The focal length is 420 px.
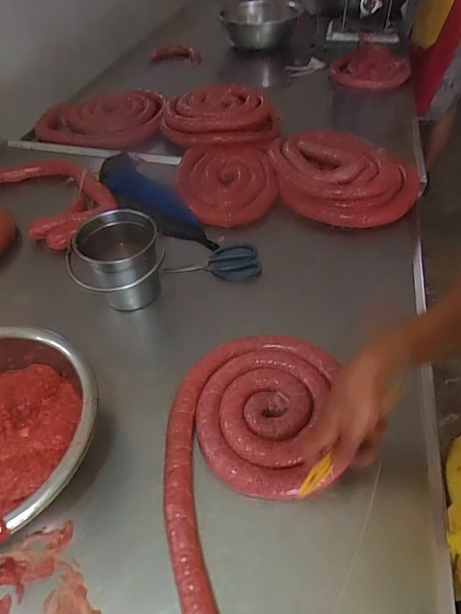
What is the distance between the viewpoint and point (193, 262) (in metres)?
0.834

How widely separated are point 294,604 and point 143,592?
0.171 m

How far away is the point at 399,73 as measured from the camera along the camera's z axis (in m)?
1.475

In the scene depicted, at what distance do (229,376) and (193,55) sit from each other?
4.605 feet

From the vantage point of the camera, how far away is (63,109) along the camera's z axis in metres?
1.165

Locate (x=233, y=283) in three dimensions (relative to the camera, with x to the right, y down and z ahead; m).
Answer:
(0.005, -0.046, 0.816)

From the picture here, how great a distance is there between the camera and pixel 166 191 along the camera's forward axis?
100.8cm

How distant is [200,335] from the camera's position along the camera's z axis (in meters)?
0.818

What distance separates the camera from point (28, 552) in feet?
1.647

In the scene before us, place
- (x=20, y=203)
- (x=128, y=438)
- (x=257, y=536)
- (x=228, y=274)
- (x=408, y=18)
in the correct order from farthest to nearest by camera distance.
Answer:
(x=408, y=18)
(x=20, y=203)
(x=228, y=274)
(x=128, y=438)
(x=257, y=536)

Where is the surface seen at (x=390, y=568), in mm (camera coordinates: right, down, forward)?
(193, 315, 508)

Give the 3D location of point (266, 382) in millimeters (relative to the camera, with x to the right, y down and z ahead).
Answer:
(53, 113, 626)

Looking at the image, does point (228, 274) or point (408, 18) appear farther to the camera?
point (408, 18)

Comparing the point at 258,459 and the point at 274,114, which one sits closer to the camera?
the point at 258,459

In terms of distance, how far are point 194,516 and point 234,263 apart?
47.9cm

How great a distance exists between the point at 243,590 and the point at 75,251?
0.519m

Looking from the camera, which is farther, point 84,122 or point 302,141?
point 84,122

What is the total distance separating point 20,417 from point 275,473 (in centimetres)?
33.7

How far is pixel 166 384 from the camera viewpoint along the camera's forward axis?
795 mm

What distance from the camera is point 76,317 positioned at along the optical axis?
0.738 m

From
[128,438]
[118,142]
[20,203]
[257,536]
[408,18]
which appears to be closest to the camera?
[257,536]

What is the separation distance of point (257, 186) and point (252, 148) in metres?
0.162

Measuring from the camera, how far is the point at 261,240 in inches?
34.92
